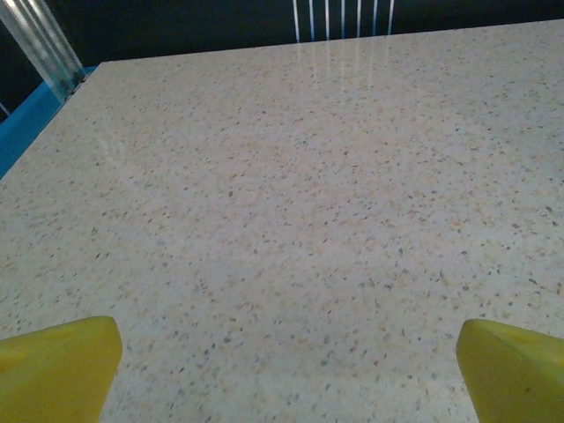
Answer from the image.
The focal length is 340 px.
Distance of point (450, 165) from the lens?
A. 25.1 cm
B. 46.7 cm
A
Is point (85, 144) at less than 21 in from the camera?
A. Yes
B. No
A
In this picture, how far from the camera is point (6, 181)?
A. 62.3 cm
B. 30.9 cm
B
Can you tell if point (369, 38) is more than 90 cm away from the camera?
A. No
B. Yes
A
